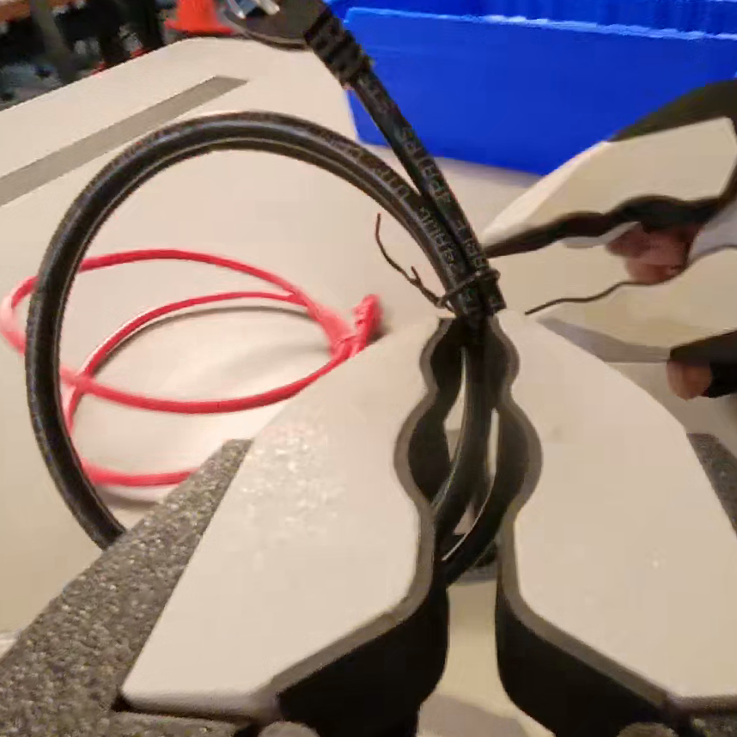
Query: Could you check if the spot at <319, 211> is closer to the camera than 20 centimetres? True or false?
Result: False.
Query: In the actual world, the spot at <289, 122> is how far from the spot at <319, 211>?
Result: 35.1 centimetres.
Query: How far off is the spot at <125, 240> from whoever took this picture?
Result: 48.3 centimetres.
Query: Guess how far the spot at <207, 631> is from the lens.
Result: 7.2 centimetres.
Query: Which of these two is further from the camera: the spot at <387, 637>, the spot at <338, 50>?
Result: The spot at <338, 50>.
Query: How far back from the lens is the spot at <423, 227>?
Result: 13.6 centimetres.
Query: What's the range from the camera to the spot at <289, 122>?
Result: 13.8 centimetres.
